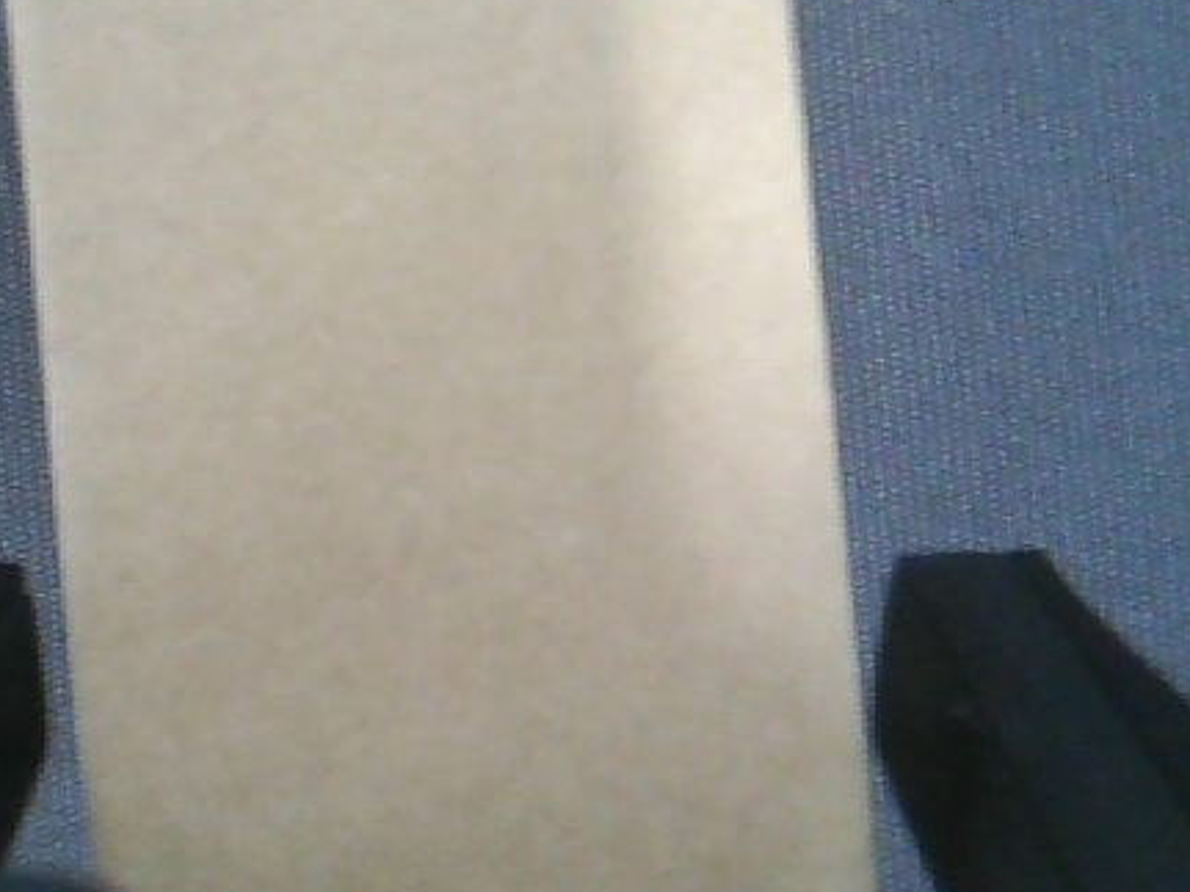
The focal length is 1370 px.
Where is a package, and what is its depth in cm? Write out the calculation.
Position in the image: (418, 205)
Endpoints: (43, 352), (818, 275)
Apparent size = sqrt((818 - 43)^2 + (352 - 275)^2) = 779 px
True size: about 5.6 cm
Depth = focal length * true size / apparent size = 1370 * 5.6 / 779 = 9.8 cm
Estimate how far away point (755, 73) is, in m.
0.100
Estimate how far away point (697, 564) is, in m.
0.097
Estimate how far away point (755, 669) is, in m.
0.097
